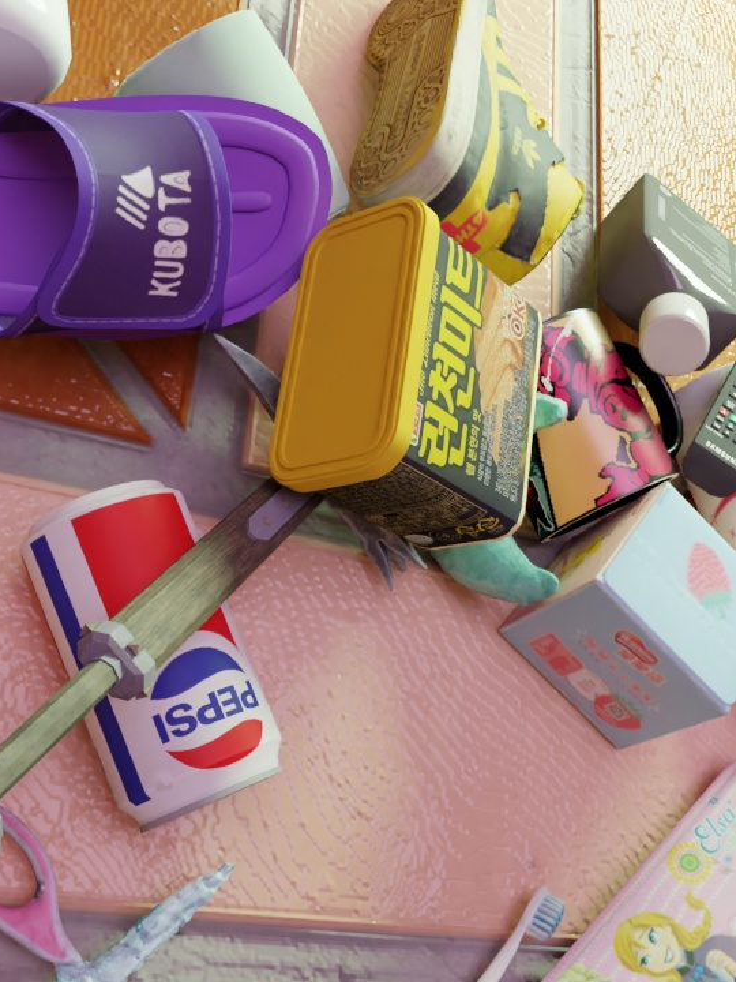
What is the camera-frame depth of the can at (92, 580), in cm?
52.1
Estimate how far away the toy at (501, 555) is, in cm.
62.7
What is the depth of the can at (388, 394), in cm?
57.2
